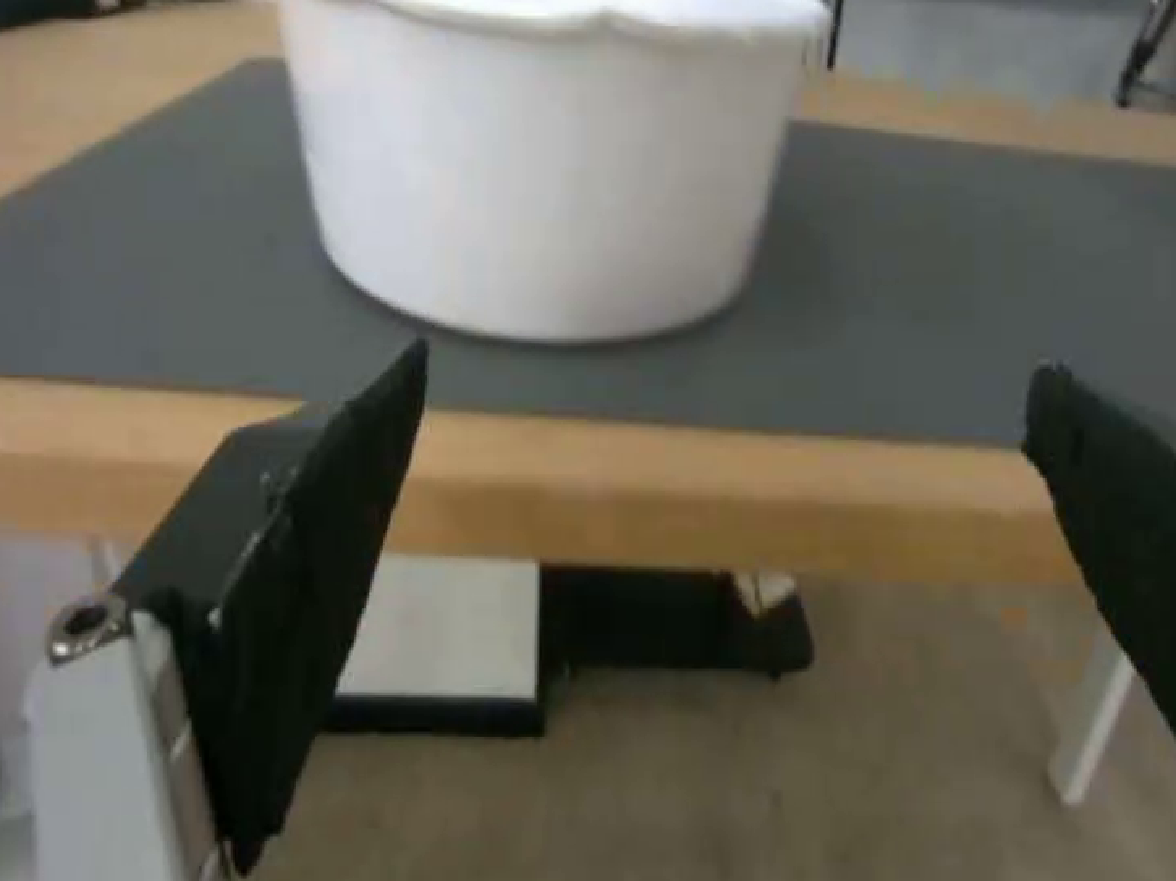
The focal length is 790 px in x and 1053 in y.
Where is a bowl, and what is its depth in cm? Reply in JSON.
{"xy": [536, 128], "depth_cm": 25.5}
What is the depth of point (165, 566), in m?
0.081
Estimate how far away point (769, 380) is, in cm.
30.5
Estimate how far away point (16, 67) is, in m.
0.500
